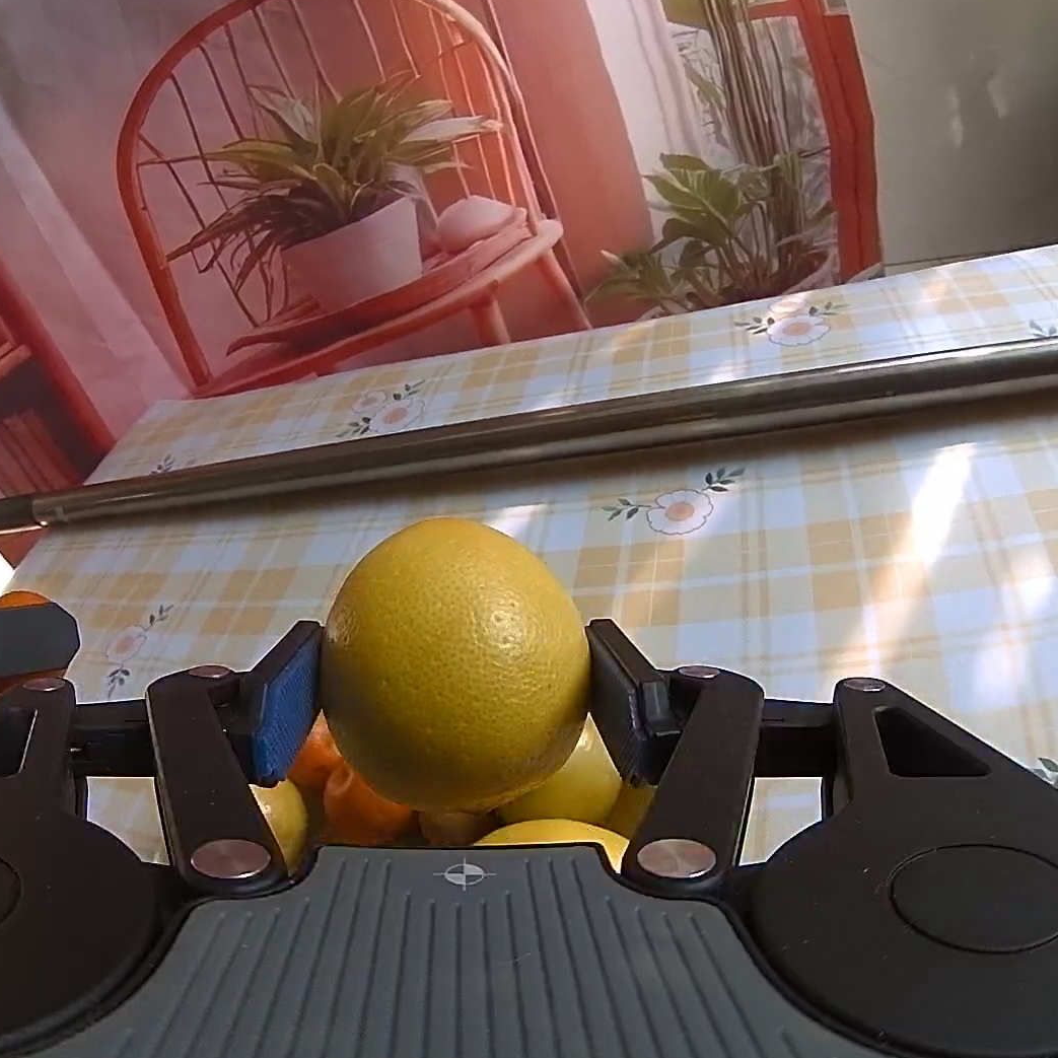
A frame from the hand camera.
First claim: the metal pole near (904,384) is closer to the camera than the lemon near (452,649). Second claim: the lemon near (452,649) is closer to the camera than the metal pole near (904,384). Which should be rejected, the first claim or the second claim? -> the first claim
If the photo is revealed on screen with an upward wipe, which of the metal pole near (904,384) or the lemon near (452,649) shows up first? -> the lemon
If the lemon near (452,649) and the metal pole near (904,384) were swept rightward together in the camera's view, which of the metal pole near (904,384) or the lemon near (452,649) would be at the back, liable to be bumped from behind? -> the lemon
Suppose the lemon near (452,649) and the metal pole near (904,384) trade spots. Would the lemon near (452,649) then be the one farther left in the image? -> no
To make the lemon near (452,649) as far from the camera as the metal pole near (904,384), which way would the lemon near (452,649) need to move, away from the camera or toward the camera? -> away from the camera
